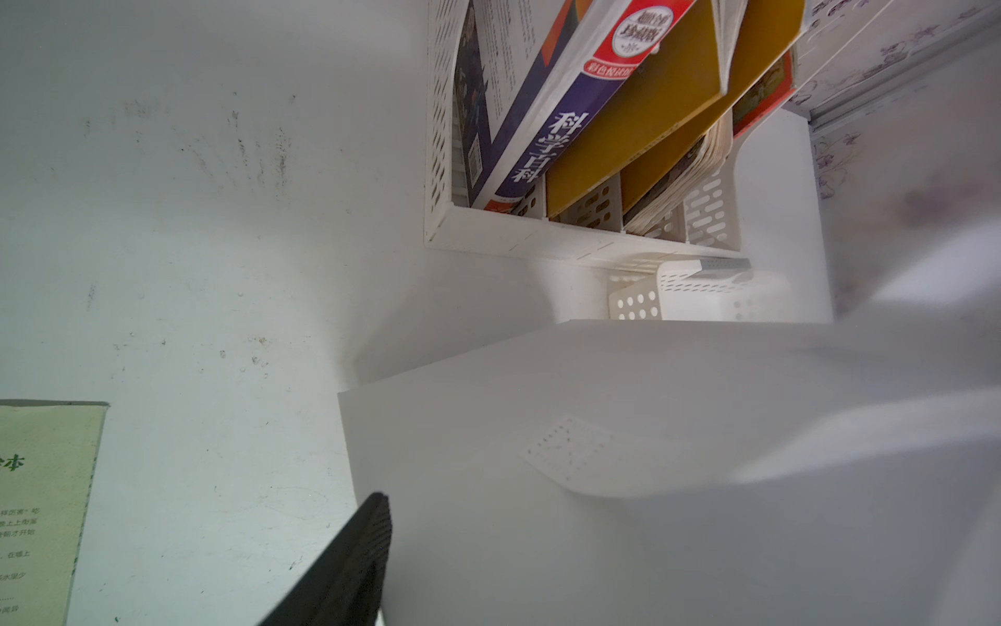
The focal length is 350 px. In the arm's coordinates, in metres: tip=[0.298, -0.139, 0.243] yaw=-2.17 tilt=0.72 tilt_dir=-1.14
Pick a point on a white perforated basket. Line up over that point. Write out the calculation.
White perforated basket: pixel (710, 290)
Spot straight below the gripper: (384, 405)
Offset right in the image ≈ 0.389 m
Offset up in the image ≈ 0.114 m
Image right, in the arm's axes = (cos(yaw), sin(yaw)) = (cos(-2.17), sin(-2.17)) = (-0.564, -0.826)
Image up, in the arm's axes = (-sin(yaw), cos(yaw)) = (0.826, -0.564)
Move = offset right × image right + offset up × image up = 0.389 × (-0.564, -0.826) + 0.114 × (0.826, -0.564) = (-0.125, -0.386) m
Goal = tip + move = (0.298, -0.139) + (-0.125, -0.386) = (0.173, -0.525) m
Length of the move = √((-0.125)² + (-0.386)²) = 0.406 m
Lined up to begin with (within 0.02 m)? 0.406 ≥ 0.02, so no
